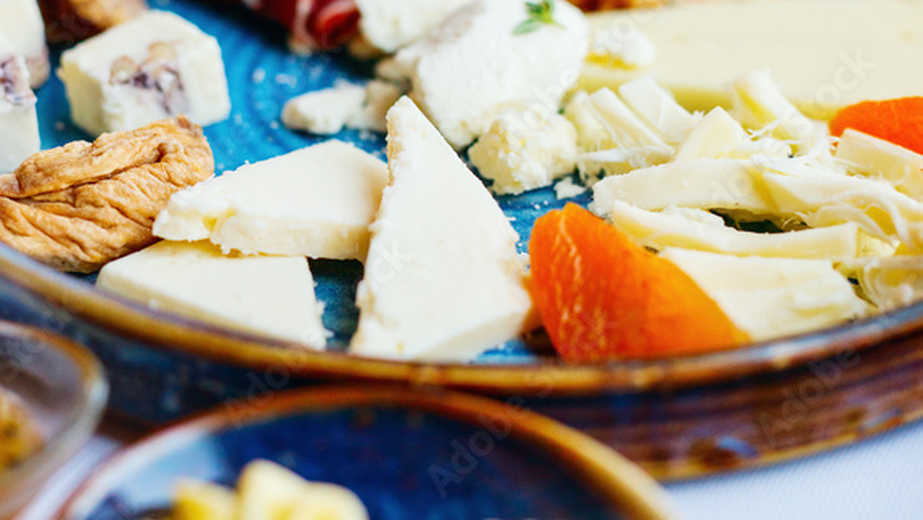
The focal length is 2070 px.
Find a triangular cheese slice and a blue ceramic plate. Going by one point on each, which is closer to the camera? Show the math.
Triangular cheese slice: at (436, 256), depth ≈ 43.4 cm
Blue ceramic plate: at (409, 507), depth ≈ 38.1 cm
Depths: 38.1 < 43.4
Answer: blue ceramic plate
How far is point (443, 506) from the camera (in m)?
0.38
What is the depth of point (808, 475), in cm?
41.3
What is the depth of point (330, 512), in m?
0.37
